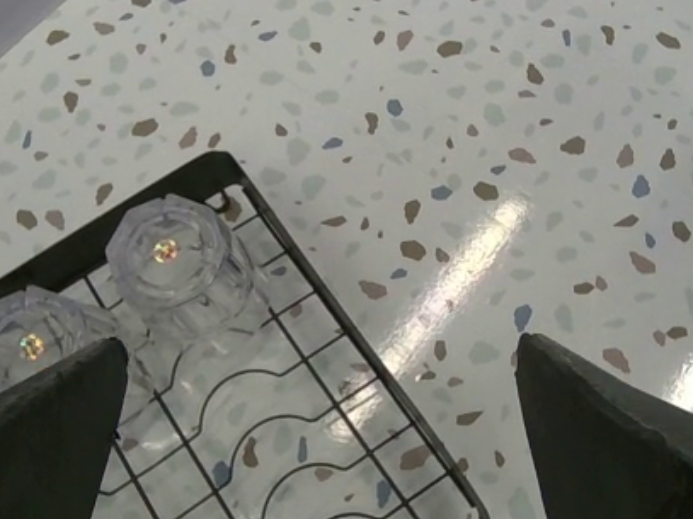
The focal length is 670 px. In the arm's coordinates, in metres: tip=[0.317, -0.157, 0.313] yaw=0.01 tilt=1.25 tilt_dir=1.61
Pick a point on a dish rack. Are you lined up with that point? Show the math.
Dish rack: pixel (281, 496)
Spot straight below the gripper: (377, 457)
Gap right in the picture ≈ -0.061 m
Gap up in the picture ≈ -0.021 m
Picture right, in the arm's axes = (cos(yaw), sin(yaw)) = (cos(0.01), sin(0.01)) = (1.000, 0.010)
Picture up, in the arm's axes = (-sin(yaw), cos(yaw)) = (-0.010, 1.000)
Move = gap right × picture right + gap up × picture up = -0.061 × (1.000, 0.010) + (-0.021) × (-0.010, 1.000) = (-0.061, -0.022) m
Goal = tip + move = (0.317, -0.157) + (-0.061, -0.022) = (0.256, -0.179) m
Length of the move = √((-0.061)² + (-0.022)²) = 0.065 m
Lined up (within 0.02 m)? 0.065 ≥ 0.02, so no
